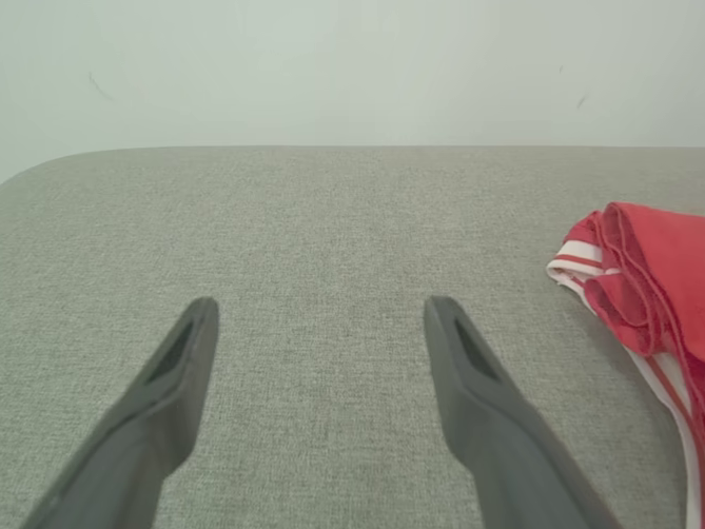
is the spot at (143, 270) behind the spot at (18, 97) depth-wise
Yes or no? no
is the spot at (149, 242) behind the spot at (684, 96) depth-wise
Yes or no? no
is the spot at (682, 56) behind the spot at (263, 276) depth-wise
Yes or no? yes
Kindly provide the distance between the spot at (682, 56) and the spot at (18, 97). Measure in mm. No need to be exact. 807
